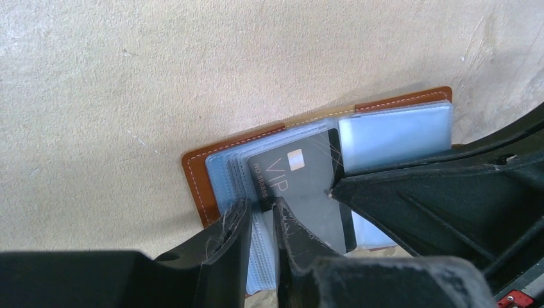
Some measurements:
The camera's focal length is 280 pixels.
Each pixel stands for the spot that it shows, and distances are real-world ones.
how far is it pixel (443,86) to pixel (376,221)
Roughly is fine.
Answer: Approximately 11 centimeters.
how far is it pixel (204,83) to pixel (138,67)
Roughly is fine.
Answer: Approximately 3 centimeters.
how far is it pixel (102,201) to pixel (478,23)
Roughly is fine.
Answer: Approximately 26 centimeters.
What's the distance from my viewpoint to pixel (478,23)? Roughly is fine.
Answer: Its depth is about 19 centimeters.
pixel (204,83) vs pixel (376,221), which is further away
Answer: It would be pixel (376,221).
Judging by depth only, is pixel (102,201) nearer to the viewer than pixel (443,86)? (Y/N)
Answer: Y
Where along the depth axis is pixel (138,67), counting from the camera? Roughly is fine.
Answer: Its depth is about 12 centimeters.
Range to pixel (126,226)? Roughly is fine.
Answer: 14 centimeters.
